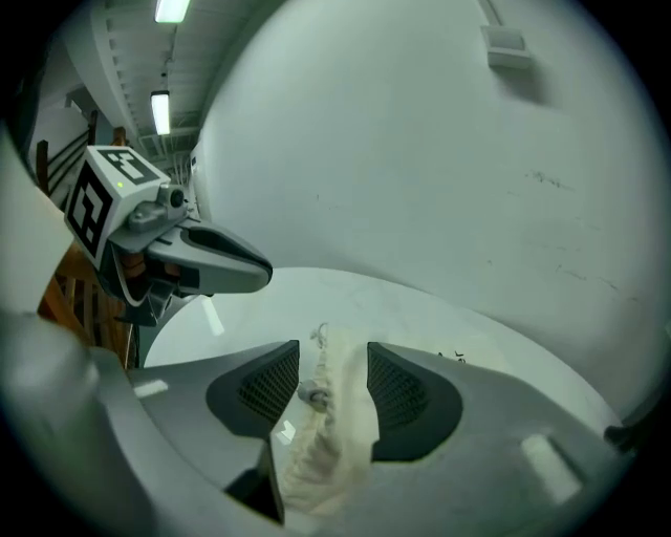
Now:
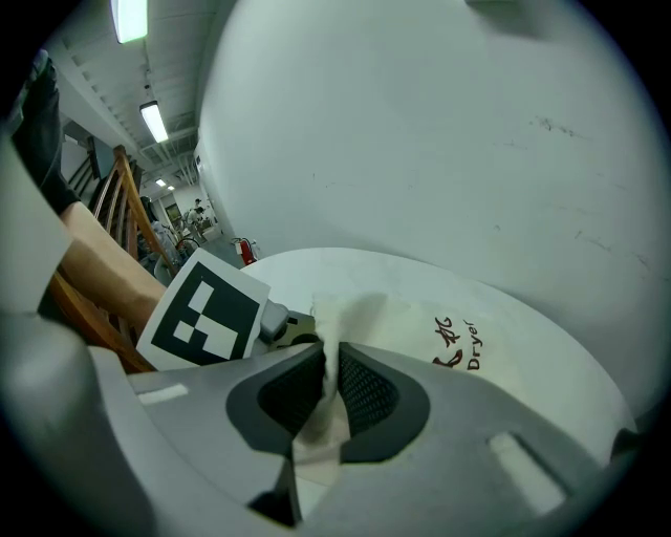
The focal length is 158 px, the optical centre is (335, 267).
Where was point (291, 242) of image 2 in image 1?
[282, 259]
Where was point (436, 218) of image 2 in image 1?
[435, 251]
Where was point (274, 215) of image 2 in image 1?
[266, 229]
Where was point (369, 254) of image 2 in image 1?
[367, 279]
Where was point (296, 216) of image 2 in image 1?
[291, 234]
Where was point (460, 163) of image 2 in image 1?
[463, 204]
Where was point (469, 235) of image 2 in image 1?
[463, 268]
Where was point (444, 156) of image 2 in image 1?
[448, 197]
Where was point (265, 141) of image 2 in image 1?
[272, 154]
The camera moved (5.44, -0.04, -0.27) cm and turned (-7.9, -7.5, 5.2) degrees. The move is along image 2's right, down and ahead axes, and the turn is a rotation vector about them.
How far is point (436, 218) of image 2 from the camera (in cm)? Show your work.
Same point in image 1: (435, 251)
Lens distortion: too large to triangulate
Depth by eye ≈ 28.6 cm
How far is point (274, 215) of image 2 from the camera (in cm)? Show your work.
Same point in image 1: (266, 229)
Lens distortion: small
Without the rotation = (266, 229) rotated by (7.9, 7.5, -5.2) degrees = (283, 213)
Disparity in x = 283 − 274 = 9 px, too small to triangulate
Depth by eye ≈ 86.1 cm
